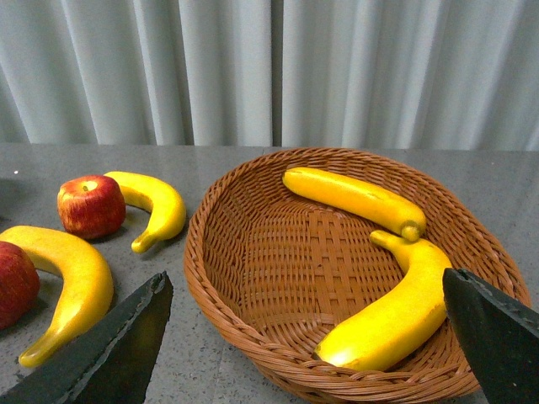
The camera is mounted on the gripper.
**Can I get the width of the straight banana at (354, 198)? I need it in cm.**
approx. 3.9 cm

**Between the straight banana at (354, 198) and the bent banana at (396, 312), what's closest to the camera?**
the bent banana

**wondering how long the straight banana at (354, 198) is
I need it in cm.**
approx. 17.5 cm

